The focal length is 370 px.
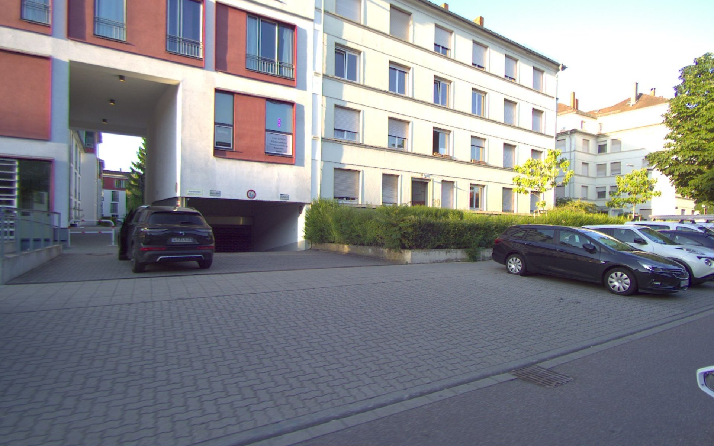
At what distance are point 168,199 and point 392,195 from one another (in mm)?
11298

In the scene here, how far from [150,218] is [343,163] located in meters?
11.3

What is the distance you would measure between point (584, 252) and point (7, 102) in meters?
18.2

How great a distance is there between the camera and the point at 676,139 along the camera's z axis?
54.7 ft

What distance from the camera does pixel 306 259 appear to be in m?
12.2

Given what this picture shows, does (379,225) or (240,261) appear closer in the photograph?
(240,261)

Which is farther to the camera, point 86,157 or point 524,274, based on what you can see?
point 86,157

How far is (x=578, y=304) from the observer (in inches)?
282

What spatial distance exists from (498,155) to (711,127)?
444 inches

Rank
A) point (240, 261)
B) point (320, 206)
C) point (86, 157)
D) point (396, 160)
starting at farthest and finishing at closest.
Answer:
1. point (86, 157)
2. point (396, 160)
3. point (320, 206)
4. point (240, 261)

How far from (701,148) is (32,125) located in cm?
2655

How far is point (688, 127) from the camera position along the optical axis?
677 inches

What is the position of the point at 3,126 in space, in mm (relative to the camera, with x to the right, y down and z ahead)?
(-11878, -3182, 12216)

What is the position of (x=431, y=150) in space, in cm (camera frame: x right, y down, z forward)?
(498, -498, 2533)

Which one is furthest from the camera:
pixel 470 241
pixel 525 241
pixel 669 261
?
pixel 470 241

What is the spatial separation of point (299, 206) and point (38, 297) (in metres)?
12.2

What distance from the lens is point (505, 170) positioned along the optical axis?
26131 mm

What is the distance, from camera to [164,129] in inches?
646

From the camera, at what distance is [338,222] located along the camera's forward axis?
15.0 metres

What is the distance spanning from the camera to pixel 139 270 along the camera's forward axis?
8831mm

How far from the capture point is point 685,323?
6.21m

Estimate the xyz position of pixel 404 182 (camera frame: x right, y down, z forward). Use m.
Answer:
(2.59, -2.37, 20.99)

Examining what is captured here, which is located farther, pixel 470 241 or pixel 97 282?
pixel 470 241
